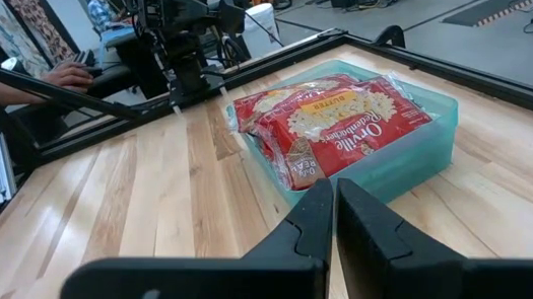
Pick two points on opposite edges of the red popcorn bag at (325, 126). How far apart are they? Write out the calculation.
Physical size ~ 15.8 cm
Edges: (268, 158), (395, 89)
Apparent size = sqrt((395 - 268)**2 + (158 - 89)**2) = 145 px
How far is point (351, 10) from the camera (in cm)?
522.3
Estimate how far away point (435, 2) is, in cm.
454.3
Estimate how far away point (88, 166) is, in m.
0.612
